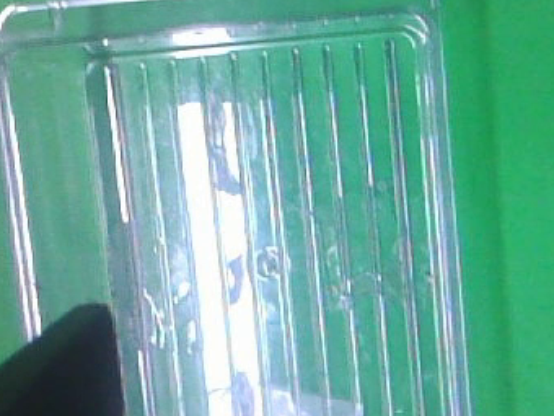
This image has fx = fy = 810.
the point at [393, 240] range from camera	285 mm.
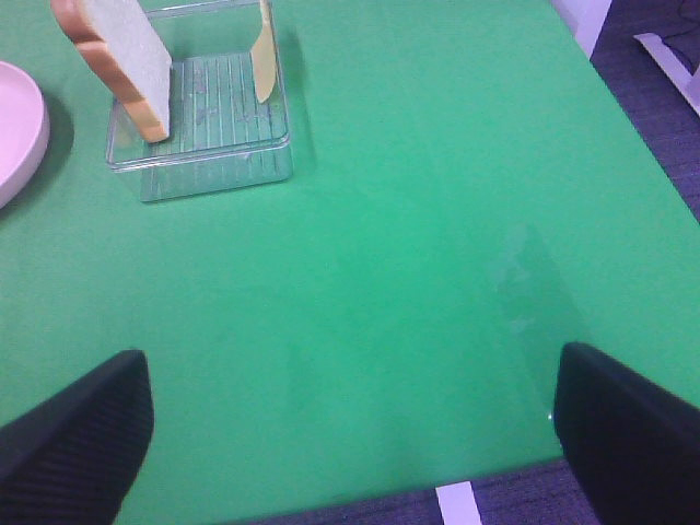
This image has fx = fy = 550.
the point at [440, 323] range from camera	354 mm.
